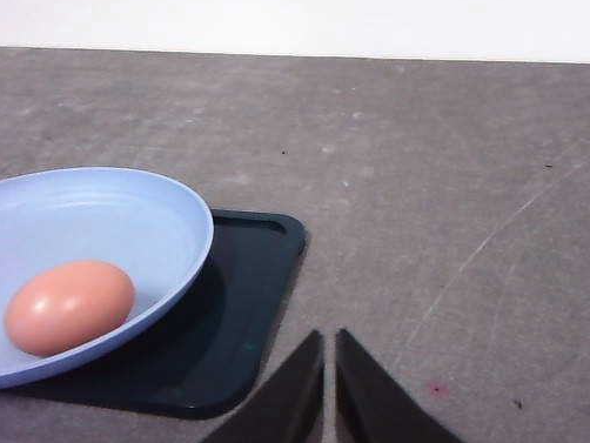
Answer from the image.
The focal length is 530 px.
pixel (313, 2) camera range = 27.3 in
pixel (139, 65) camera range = 28.1 in
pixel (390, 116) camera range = 21.2 in
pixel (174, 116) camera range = 22.0 in
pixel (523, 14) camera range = 25.5 in
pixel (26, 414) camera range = 10.2 in
